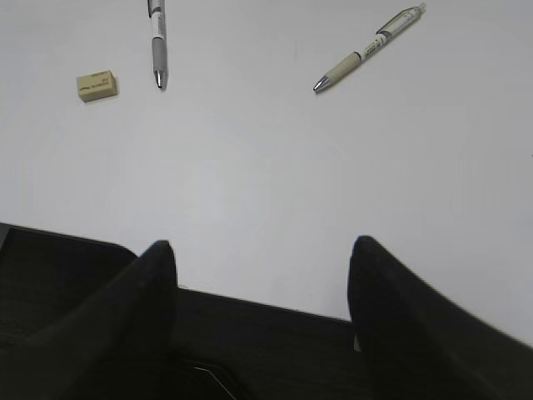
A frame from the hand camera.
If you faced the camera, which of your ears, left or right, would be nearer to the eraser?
right

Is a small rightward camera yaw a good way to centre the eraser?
no

